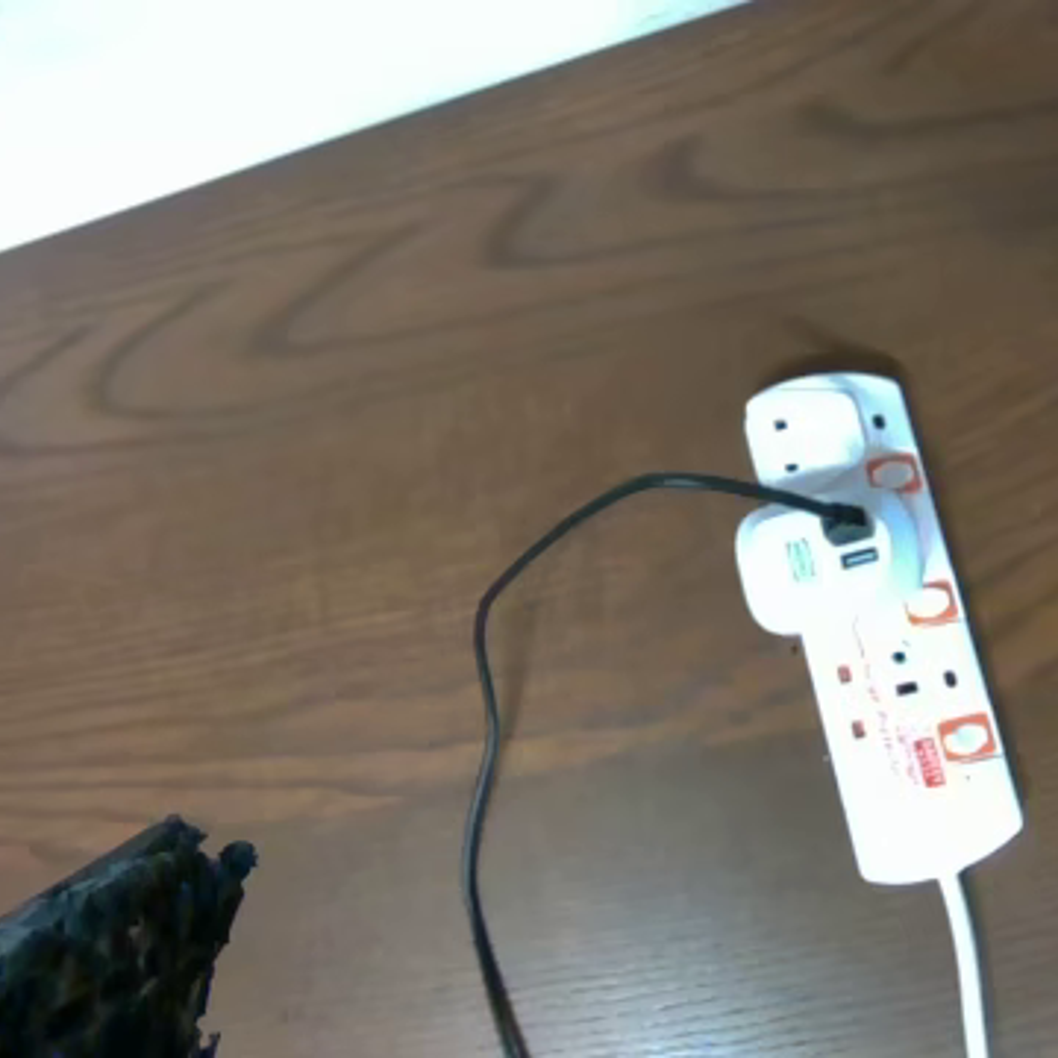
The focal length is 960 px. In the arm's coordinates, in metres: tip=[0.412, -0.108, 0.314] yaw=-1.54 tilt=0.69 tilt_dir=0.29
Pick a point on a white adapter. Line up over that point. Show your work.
White adapter: at (850, 589)
Spot straight below the gripper: (818, 782)
Error right in the image ≈ 0.017 m
Error up in the image ≈ 0.073 m
Image right, in the arm's axes = (cos(yaw), sin(yaw)) = (cos(-1.54), sin(-1.54)) = (0.031, -1.000)
Image up, in the arm's axes = (-sin(yaw), cos(yaw)) = (1.000, 0.031)
Move = error right × image right + error up × image up = 0.017 × (0.031, -1.000) + 0.073 × (1.000, 0.031) = (0.074, -0.015) m
Target = tip + move = (0.412, -0.108) + (0.074, -0.015) = (0.486, -0.123) m
Distance to move = √(0.074² + (-0.015)²) = 0.076 m
Lined up before the move (within 0.02 m)? 0.076 ≥ 0.02, so no
